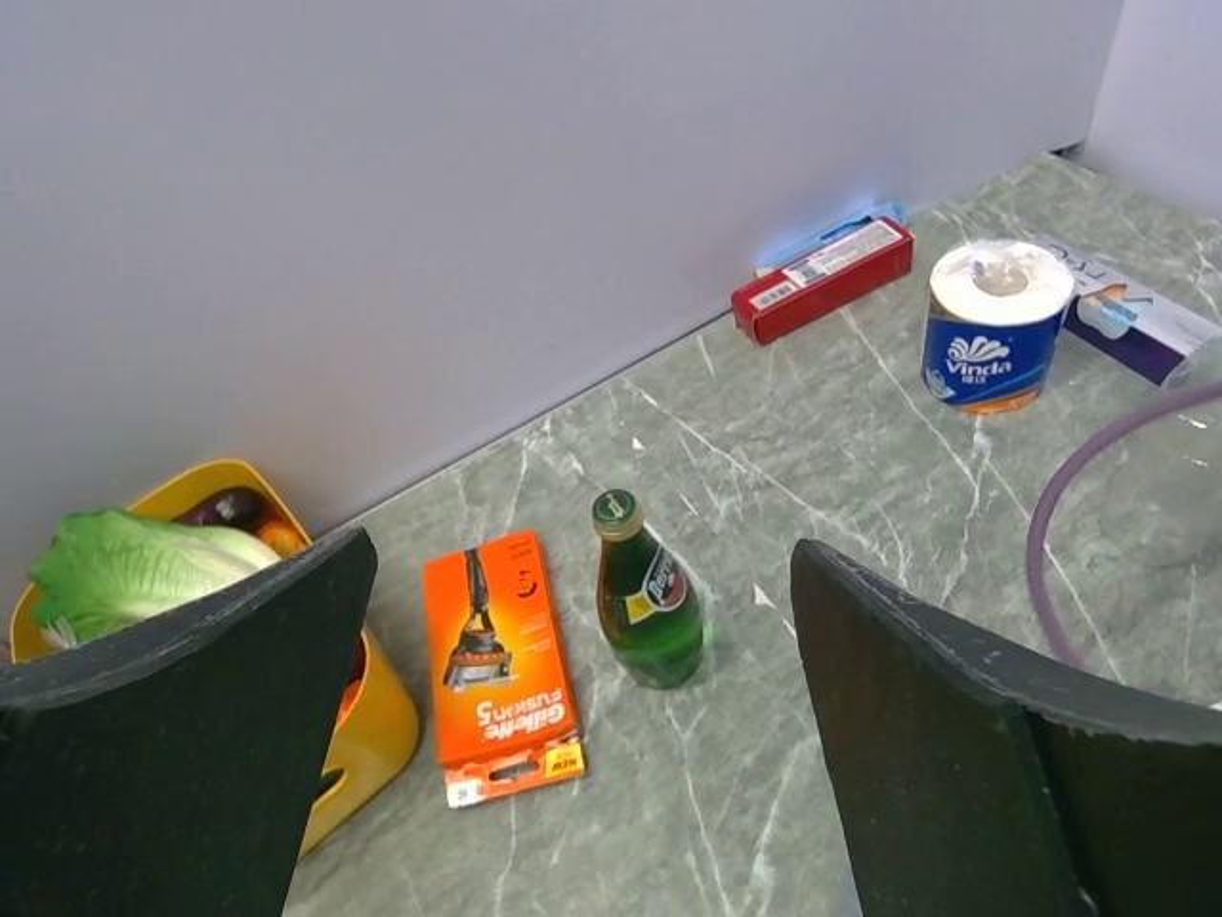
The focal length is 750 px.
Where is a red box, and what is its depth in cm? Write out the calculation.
Position in the image: (871, 256)
Opposite edges: (738, 322), (911, 236)
Apparent size = sqrt((911 - 738)^2 + (322 - 236)^2) = 193 px
Actual size: about 19.1 cm
Depth = focal length * actual size / apparent size = 750 * 19.1 / 193 = 74.2 cm
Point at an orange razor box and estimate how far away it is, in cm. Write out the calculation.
Position in the image: (506, 721)
Opposite edges: (433, 682), (561, 654)
Apparent size = sqrt((561 - 433)^2 + (682 - 654)^2) = 131 px
Actual size: about 10.0 cm
Depth = focal length * actual size / apparent size = 750 * 10.0 / 131 = 57.3 cm
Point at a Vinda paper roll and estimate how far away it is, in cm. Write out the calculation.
Position in the image: (999, 295)
Opposite edges: (990, 411), (1006, 242)
Apparent size = sqrt((1006 - 990)^2 + (411 - 242)^2) = 170 px
Actual size: about 13.8 cm
Depth = focal length * actual size / apparent size = 750 * 13.8 / 170 = 60.9 cm
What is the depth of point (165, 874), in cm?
8.3
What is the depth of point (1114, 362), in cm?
64.2
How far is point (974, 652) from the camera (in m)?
0.088
